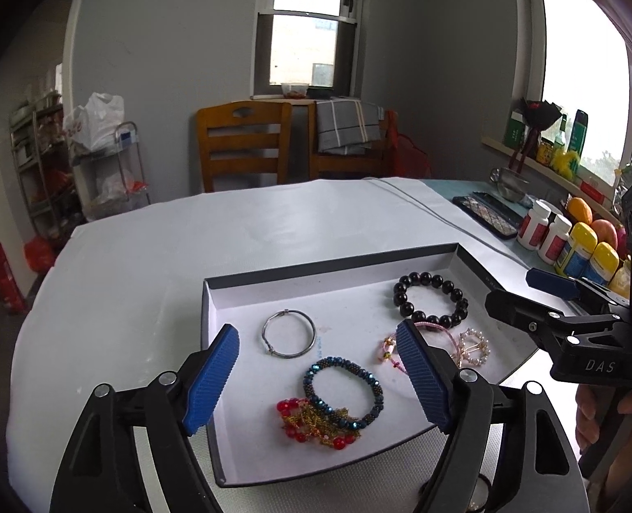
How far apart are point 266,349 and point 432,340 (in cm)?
15.2

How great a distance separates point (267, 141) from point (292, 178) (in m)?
0.220

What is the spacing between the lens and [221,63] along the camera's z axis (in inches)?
31.68

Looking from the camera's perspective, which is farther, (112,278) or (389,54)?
(389,54)

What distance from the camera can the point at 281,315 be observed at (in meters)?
0.230

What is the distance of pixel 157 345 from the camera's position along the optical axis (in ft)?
0.625

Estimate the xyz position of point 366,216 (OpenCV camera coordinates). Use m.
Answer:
(0.081, -0.064, 0.402)

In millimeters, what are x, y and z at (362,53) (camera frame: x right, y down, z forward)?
(226, -1012, 943)

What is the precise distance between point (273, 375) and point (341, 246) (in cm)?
19.5

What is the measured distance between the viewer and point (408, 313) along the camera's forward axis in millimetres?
229

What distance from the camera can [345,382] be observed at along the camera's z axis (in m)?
0.180

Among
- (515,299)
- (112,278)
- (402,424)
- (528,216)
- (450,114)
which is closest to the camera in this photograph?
(515,299)

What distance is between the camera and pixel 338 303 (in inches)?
9.73

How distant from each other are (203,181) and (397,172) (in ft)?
2.984

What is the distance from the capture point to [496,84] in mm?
643

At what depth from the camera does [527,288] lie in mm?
281

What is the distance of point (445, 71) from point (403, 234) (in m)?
1.082

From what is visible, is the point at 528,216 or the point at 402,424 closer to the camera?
the point at 402,424

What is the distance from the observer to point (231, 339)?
0.106 m

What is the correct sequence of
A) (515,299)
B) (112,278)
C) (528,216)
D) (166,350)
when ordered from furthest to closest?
(528,216), (112,278), (166,350), (515,299)

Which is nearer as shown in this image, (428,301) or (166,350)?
(166,350)

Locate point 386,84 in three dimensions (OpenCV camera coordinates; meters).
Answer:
(0.353, -0.874, 1.036)

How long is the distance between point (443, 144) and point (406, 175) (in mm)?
257
